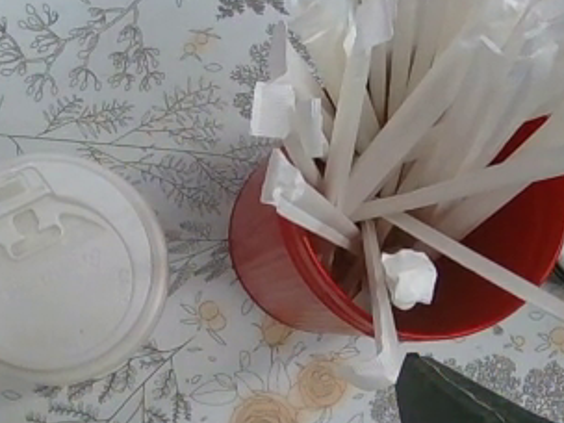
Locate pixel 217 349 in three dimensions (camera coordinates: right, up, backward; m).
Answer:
(-0.035, -0.075, -0.391)

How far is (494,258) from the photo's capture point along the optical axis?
0.977 ft

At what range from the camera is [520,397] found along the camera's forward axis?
16.60 inches

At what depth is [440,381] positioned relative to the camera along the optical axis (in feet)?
0.42

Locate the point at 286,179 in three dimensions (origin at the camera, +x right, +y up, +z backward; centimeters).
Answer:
(0.1, 0.8, -19.5)

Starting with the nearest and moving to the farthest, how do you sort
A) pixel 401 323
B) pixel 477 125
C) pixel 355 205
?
1. pixel 477 125
2. pixel 401 323
3. pixel 355 205

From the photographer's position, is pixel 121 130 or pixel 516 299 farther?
pixel 121 130

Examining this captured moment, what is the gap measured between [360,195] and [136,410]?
6.88 inches

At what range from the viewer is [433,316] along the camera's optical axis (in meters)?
0.28

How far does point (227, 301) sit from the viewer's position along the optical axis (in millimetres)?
396

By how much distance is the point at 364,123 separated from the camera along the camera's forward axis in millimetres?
270

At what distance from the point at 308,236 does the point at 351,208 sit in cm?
4.5

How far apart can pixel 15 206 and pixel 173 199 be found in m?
0.14

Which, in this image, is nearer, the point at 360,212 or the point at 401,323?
the point at 401,323

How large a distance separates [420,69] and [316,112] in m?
0.07

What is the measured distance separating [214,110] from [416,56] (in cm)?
19.0

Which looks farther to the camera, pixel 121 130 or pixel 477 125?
pixel 121 130

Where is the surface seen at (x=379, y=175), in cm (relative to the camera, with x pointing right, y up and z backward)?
(3.6, 1.3, -28.5)

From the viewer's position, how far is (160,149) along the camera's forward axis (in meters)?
0.40

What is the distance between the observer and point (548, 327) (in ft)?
1.41

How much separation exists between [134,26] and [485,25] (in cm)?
25.1

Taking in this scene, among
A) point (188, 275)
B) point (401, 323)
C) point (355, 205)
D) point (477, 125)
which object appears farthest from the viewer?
point (188, 275)

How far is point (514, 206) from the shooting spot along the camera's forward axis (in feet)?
0.97
